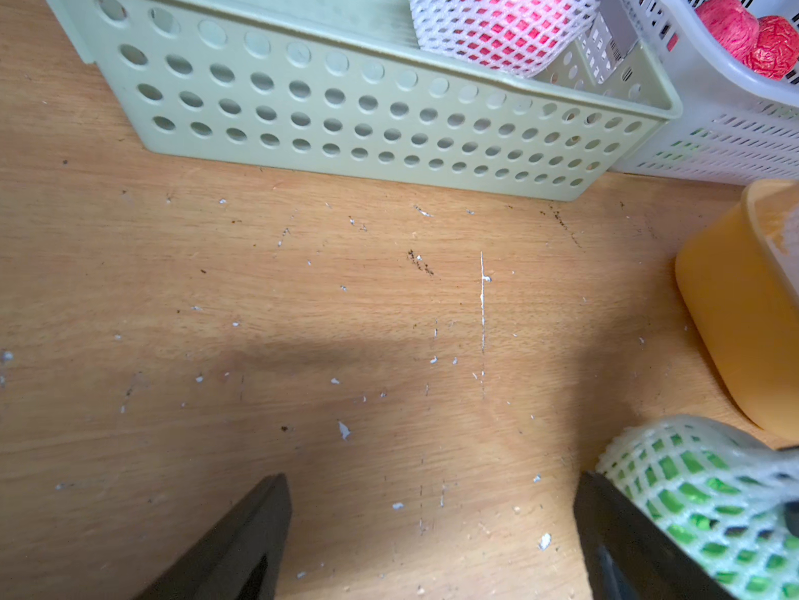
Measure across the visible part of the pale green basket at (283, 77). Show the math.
Physical size ≈ 27.3 cm
Edge pixels: (75, 46), (678, 116)
Apparent size = √((678 - 75)² + (116 - 46)²) = 607 px
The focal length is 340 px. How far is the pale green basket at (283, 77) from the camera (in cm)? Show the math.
Depth = focal length · physical size / apparent size = 340 · 27.3 / 607 = 15.3 cm
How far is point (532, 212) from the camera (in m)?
0.246
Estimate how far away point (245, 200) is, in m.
0.182
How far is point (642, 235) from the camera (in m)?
0.276
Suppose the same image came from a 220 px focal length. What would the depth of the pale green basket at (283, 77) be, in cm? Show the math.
Depth = focal length · physical size / apparent size = 220 · 27.3 / 607 = 9.9 cm
